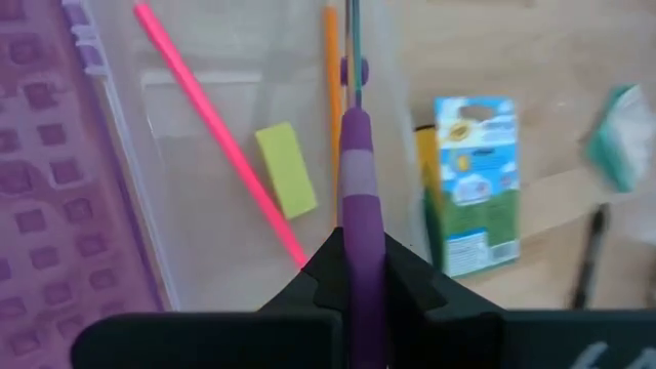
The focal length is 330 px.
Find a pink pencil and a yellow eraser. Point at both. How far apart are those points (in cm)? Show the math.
Pink pencil: at (147, 16), depth ≈ 14.9 cm
Yellow eraser: at (277, 137), depth ≈ 17.5 cm
Offset in the image plane ≈ 7.5 cm
Depth offset = 17.5 - 14.9 = 2.6 cm
Straight-line distance = √(offset in the image plane² + depth offset²) = √(7.5² + 2.6²) = 7.9 cm
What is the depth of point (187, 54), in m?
0.160
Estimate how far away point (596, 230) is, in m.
0.319
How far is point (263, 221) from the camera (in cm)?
18.2
